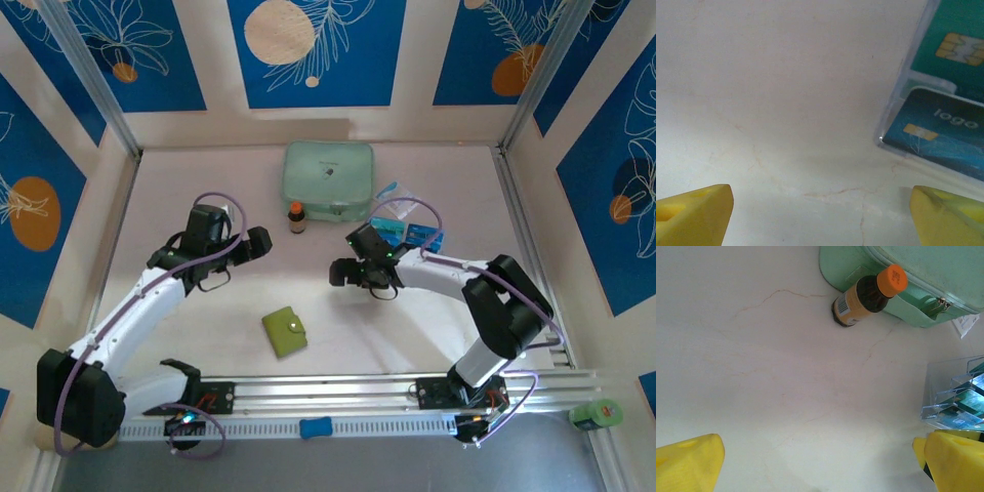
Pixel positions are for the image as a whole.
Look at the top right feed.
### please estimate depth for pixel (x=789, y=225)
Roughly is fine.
Roughly 13 centimetres.

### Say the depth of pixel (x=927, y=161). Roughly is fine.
Roughly 10 centimetres.

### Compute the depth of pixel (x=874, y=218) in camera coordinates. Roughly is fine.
Roughly 11 centimetres.

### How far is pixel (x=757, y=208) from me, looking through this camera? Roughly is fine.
Roughly 14 centimetres.

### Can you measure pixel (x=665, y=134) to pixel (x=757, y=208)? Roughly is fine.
Roughly 10 centimetres.

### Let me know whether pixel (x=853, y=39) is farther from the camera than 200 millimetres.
No.

